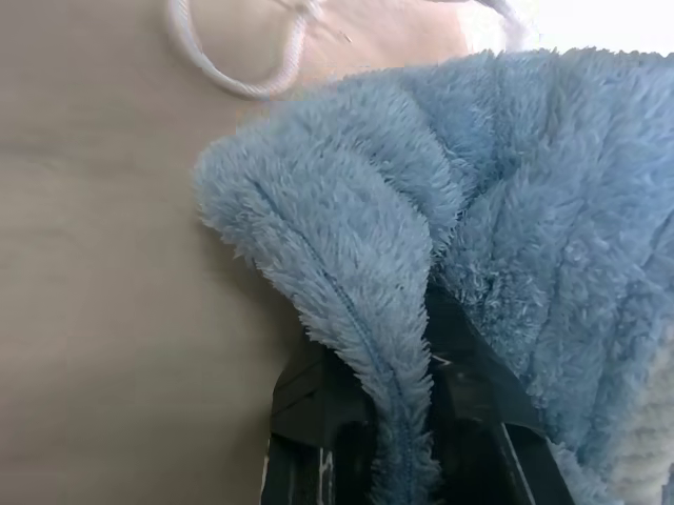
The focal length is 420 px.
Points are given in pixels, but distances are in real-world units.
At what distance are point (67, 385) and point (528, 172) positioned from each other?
0.091 meters

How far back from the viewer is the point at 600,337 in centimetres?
6.8

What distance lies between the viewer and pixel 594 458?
0.223 feet

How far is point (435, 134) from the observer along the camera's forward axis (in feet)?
0.261

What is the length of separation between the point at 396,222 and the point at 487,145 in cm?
2.8

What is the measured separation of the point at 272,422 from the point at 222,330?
0.096 feet

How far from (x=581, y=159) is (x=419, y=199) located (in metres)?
0.028

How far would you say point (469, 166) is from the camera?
81 millimetres

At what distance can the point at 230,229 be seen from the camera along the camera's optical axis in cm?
7.3

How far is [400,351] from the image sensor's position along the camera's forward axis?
0.061 m

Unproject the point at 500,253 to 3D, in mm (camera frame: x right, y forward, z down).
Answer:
(31, 76, 0)

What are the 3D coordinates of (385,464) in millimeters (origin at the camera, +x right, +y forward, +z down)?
(8, 62, 32)

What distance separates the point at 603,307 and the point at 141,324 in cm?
8.2

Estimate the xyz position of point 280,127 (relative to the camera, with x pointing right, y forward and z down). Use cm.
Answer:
(-0.9, 7.2, -2.2)

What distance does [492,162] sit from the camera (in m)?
0.081

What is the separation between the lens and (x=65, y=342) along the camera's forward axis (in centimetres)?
7.4

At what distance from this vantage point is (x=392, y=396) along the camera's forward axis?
60mm
